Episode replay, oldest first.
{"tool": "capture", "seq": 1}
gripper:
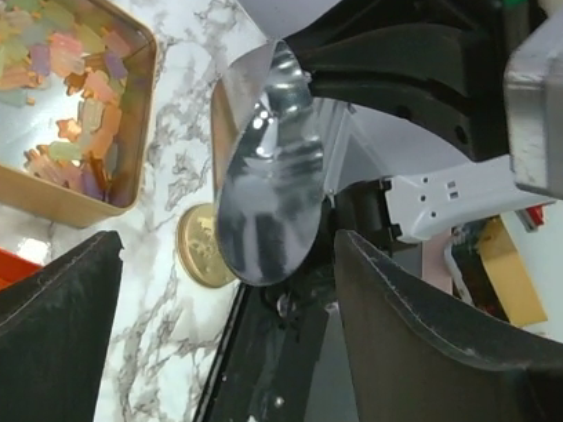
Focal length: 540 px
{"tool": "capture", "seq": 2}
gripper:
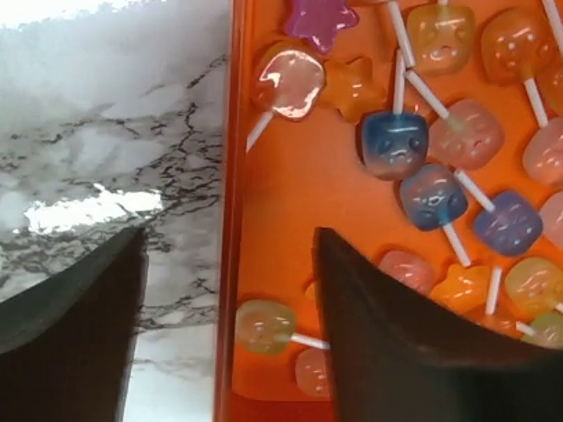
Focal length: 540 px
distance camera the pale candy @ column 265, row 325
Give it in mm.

198

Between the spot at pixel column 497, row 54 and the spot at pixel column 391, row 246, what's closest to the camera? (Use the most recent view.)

spot at pixel column 497, row 54

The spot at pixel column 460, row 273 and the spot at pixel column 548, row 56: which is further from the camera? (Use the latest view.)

spot at pixel column 460, row 273

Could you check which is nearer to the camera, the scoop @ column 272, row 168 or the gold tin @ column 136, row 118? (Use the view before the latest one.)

scoop

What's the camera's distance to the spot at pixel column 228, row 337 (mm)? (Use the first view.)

534

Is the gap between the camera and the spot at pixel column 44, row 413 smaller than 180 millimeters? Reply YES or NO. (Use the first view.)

YES

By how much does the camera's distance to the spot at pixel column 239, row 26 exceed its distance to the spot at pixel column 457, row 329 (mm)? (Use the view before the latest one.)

607

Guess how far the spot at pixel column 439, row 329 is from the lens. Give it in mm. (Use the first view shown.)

82

